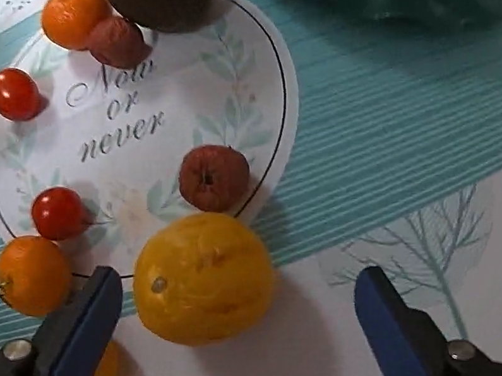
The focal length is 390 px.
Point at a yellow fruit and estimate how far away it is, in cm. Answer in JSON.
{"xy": [203, 274], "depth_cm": 12.4}
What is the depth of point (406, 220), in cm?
16.7
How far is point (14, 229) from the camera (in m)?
0.191
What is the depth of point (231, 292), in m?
0.124
